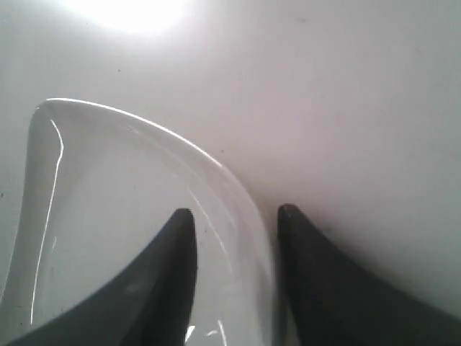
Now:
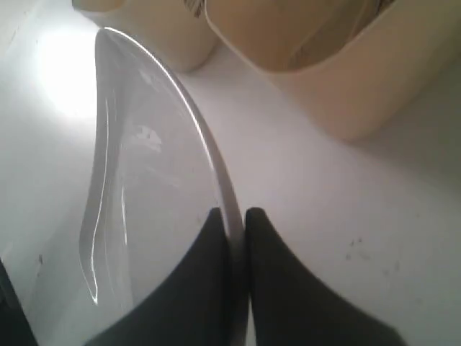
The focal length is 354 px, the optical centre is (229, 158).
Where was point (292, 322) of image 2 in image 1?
on the gripper
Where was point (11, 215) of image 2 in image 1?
out of view
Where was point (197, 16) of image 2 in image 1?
out of view
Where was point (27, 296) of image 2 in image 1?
out of view
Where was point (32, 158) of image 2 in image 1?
out of view
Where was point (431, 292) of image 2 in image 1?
out of view
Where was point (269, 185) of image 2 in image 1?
out of view
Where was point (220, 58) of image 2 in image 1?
out of view
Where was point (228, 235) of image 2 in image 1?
on the gripper
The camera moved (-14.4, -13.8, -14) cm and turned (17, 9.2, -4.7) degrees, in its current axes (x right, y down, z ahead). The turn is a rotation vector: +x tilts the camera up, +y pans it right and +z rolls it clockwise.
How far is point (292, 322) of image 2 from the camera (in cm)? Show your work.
Same point in image 1: it moves with the camera, so can't triangulate
Estimated depth ≈ 6.7 cm
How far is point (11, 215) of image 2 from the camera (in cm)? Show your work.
Same point in image 1: out of view, so can't triangulate
Estimated depth ≈ 64.2 cm
